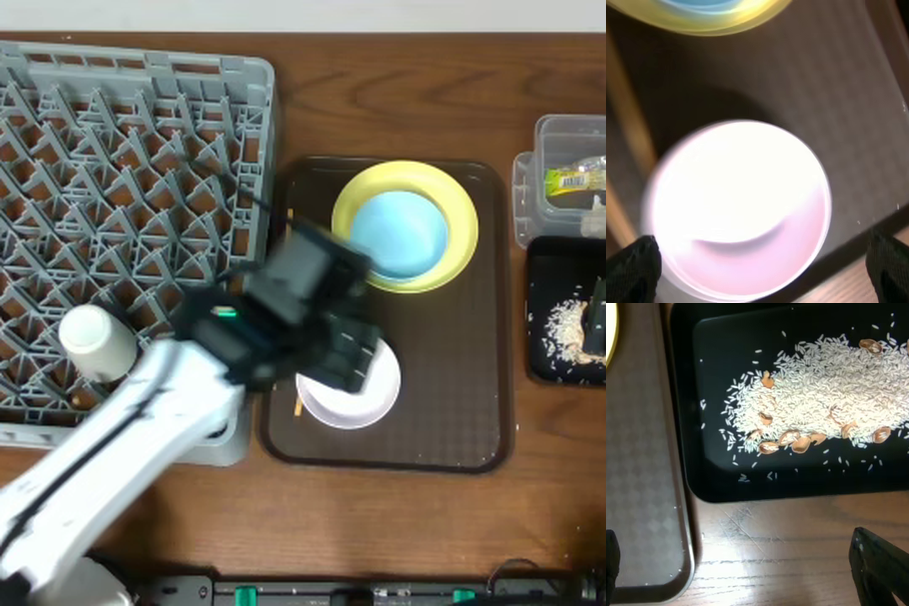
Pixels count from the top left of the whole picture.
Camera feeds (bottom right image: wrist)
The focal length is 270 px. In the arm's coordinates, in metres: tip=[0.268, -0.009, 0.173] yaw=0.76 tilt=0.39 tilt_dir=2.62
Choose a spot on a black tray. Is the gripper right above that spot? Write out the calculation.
Black tray: pixel (706, 485)
Spot straight below the gripper: (750, 478)
Gap right in the picture ≈ -0.044 m
Gap up in the picture ≈ -0.007 m
Picture right, in the arm's axes = (cos(yaw), sin(yaw)) = (cos(0.76), sin(0.76)) = (0.725, 0.689)
Picture up, in the arm's axes = (-sin(yaw), cos(yaw)) = (-0.689, 0.725)
Move = gap right × picture right + gap up × picture up = -0.044 × (0.725, 0.689) + (-0.007) × (-0.689, 0.725) = (-0.027, -0.035) m
Target = tip + move = (0.268, -0.009) + (-0.027, -0.035) = (0.241, -0.044) m
Distance to move = √((-0.027)² + (-0.035)²) = 0.044 m
Lined up (within 0.02 m)? 0.044 ≥ 0.02, so no
